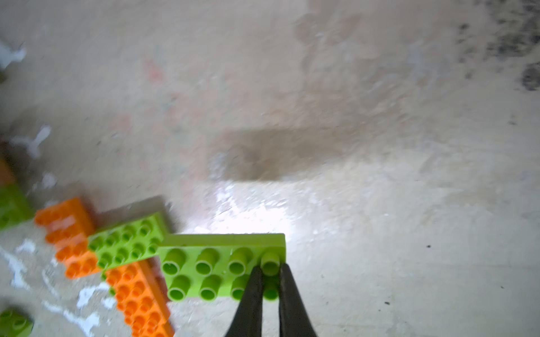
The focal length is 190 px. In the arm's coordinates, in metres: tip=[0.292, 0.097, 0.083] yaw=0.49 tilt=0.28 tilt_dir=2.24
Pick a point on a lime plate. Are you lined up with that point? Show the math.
Lime plate: pixel (210, 262)
Where the gripper would land: (274, 212)
Error right in the picture ≈ -0.028 m
Error up in the picture ≈ 0.008 m (as if seen from straight overhead; perspective puts the point's pixel below the landing spot)
Picture right, in the arm's axes = (cos(yaw), sin(yaw)) = (cos(0.49), sin(0.49)) = (0.882, 0.471)
Picture up, in the arm's axes = (-sin(yaw), cos(yaw)) = (-0.471, 0.882)
Move = error right × picture right + error up × picture up = -0.028 × (0.882, 0.471) + 0.008 × (-0.471, 0.882) = (-0.028, -0.006) m
Target = tip + move = (0.292, 0.097) + (-0.028, -0.006) = (0.264, 0.091) m
Distance to move = √((-0.028)² + (-0.006)²) = 0.029 m
Lined up (within 0.02 m)? 0.029 ≥ 0.02, so no
